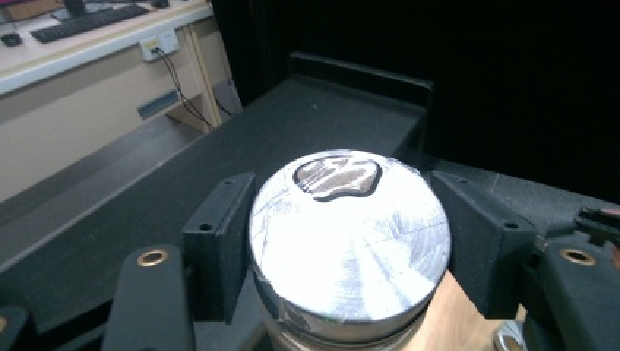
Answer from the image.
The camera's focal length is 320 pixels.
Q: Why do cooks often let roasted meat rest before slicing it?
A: Resting helps the meat hold on to its juices, so less runs out when it is cut.
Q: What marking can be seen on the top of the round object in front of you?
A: It has an irregular, dark-edged patch near its far edge, along with scratches or creases across the shiny surface.
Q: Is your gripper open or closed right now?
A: Open, around the round object
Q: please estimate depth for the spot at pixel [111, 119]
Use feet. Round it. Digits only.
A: 5
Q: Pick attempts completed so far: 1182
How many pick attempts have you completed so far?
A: 1182 pick attempts
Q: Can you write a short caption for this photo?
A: A shiny, round-topped object sits between two black gripper fingers, with a desk and keyboard in the background.
